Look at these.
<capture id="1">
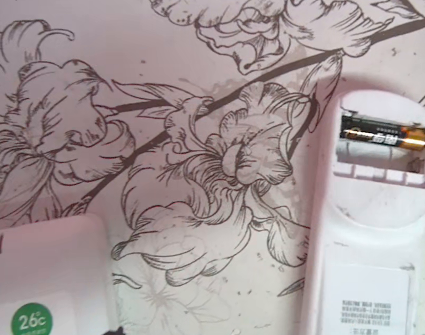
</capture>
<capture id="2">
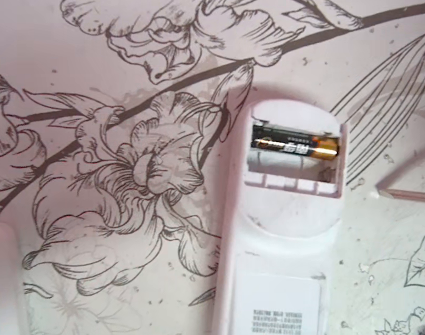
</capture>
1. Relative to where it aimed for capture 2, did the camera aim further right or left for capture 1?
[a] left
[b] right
a
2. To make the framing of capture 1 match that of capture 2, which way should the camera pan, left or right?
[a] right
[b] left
a
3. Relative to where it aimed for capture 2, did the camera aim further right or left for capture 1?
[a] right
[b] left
b
